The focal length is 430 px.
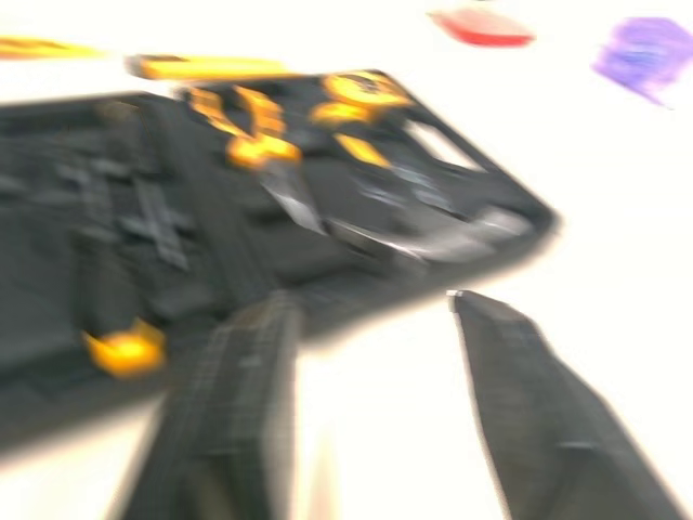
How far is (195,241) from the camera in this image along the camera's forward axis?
220mm

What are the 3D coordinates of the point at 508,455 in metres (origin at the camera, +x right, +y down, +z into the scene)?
(0.028, 0.034, 0.073)

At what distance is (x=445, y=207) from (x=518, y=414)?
7.88 inches

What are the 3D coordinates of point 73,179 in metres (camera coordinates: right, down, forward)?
(-0.162, -0.049, 0.251)

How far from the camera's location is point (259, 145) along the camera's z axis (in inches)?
10.88

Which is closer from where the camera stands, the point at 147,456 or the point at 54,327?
the point at 147,456

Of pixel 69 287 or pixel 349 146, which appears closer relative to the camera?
pixel 69 287

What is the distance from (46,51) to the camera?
38.4 cm

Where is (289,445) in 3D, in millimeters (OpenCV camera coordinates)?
(-9, 30, 70)

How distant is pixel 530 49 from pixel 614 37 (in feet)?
0.340

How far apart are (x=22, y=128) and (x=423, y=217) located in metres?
0.266

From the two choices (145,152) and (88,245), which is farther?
(145,152)

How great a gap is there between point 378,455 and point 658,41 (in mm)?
553

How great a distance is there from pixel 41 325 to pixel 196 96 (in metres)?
0.197

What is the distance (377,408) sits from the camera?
186 millimetres

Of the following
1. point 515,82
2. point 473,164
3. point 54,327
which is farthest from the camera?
point 515,82

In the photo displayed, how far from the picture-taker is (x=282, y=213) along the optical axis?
0.240 m

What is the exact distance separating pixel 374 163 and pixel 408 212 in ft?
0.162

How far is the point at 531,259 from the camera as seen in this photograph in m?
0.272

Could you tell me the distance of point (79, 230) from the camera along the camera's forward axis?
21.5 centimetres

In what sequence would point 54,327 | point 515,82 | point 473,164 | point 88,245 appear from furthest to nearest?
point 515,82 > point 473,164 > point 88,245 > point 54,327

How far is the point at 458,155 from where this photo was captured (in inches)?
11.87

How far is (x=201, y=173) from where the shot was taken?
0.815ft
